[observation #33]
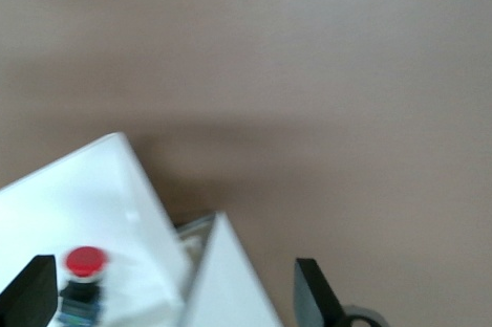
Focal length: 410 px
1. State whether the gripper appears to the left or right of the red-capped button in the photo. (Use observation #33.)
right
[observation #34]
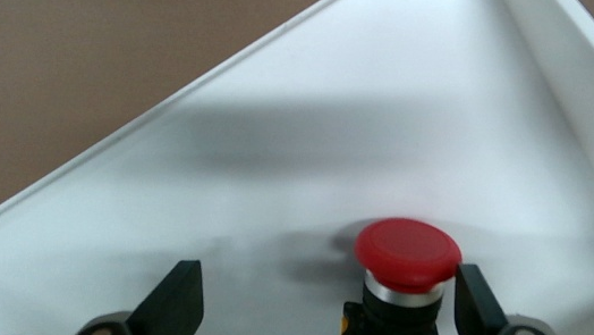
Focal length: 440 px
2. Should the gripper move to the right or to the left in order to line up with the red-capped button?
right
